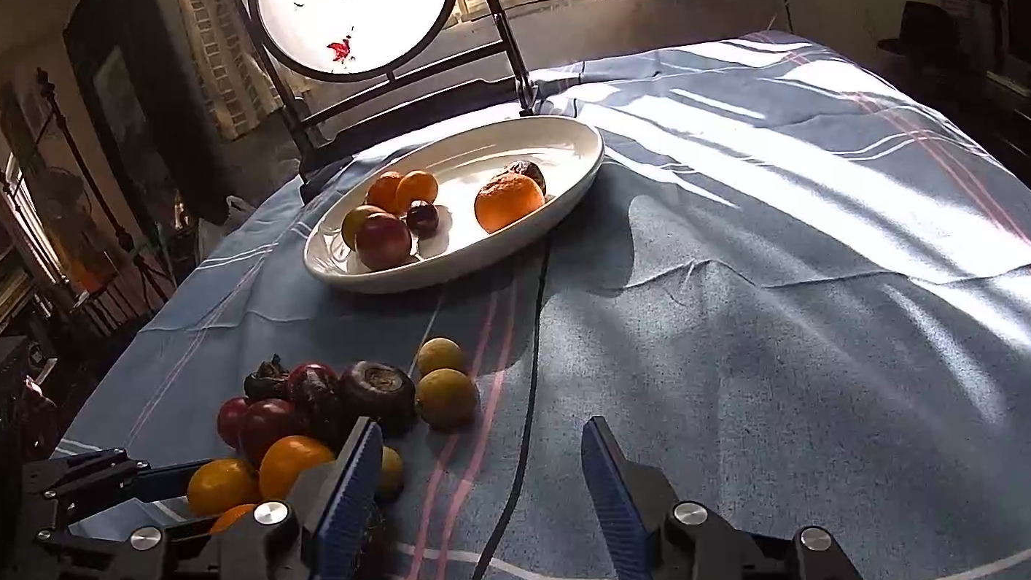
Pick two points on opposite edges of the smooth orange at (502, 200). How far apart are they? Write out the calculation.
Actual size ≈ 4.4 cm
Opposite edges: (475, 216), (534, 182)
Size in the image = √((534 − 475)² + (216 − 182)²) = 68 px
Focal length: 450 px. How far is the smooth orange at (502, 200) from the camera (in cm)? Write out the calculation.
Distance from the camera = focal length × actual size / size in the image = 450 × 4.4 / 68 = 29.1 cm
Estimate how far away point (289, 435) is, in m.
0.192
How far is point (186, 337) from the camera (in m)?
0.405
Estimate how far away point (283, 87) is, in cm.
58.0
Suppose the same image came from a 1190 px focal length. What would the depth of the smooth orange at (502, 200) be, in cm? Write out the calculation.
Distance from the camera = focal length × actual size / size in the image = 1190 × 4.4 / 68 = 77.0 cm
